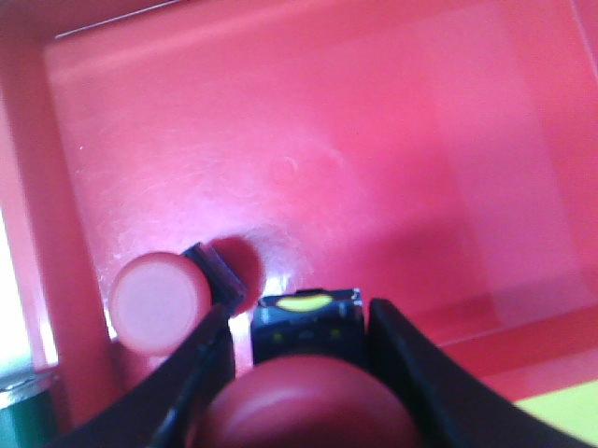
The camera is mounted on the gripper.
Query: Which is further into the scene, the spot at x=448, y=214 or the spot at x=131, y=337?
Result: The spot at x=448, y=214.
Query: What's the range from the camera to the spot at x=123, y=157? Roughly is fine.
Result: About 25cm.
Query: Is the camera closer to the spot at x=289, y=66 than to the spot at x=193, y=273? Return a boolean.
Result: False
